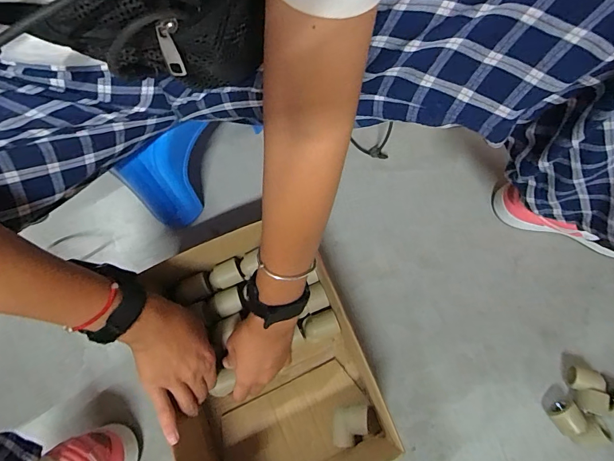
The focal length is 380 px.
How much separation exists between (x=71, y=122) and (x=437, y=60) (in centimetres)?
30.2

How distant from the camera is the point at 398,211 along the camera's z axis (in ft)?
1.997

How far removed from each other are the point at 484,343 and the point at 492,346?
1.2 cm

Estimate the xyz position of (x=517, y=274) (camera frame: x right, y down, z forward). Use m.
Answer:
(0.320, 0.066, 0.568)

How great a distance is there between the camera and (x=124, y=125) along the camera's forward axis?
0.363m

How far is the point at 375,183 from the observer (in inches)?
24.22

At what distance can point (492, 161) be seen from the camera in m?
0.635

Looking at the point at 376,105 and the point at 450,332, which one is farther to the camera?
the point at 450,332

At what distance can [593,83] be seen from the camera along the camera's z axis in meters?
0.267

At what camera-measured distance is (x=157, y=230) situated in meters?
0.601

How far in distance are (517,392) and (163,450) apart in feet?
1.587

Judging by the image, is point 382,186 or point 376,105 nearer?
point 376,105

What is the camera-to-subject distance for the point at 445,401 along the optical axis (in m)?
0.524

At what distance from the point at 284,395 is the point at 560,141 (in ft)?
1.444

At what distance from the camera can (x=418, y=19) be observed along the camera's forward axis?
0.263 metres

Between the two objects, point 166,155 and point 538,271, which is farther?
point 538,271

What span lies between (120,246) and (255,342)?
31.0cm

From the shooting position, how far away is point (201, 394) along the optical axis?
43.7 centimetres

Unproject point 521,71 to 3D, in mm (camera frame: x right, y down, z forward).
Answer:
(147, -109, 253)

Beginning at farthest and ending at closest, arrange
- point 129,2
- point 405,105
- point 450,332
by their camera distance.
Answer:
1. point 450,332
2. point 405,105
3. point 129,2

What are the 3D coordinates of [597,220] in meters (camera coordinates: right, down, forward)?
(0.351, -0.012, 0.447)

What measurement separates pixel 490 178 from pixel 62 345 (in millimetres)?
697

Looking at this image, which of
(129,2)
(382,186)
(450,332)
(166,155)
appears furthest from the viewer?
(382,186)
